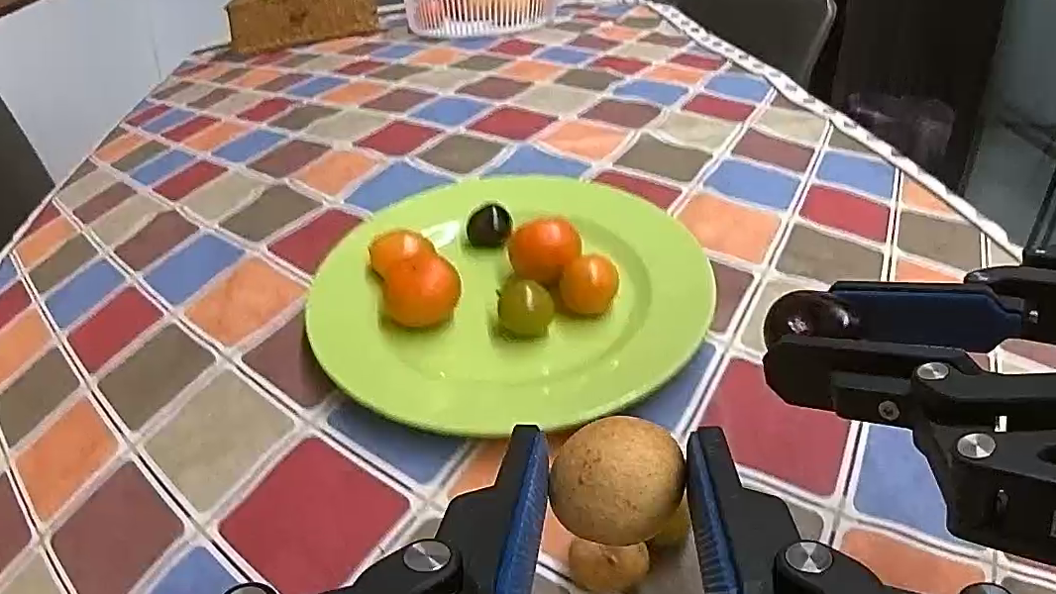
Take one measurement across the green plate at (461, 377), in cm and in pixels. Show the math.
Real span ≈ 21.3 cm
Opposite edges: (305, 324), (714, 287)
Span in pixels = √((714 - 305)² + (324 - 287)²) = 411 px
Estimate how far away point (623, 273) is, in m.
0.346
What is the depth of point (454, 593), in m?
0.073
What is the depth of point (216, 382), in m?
0.268
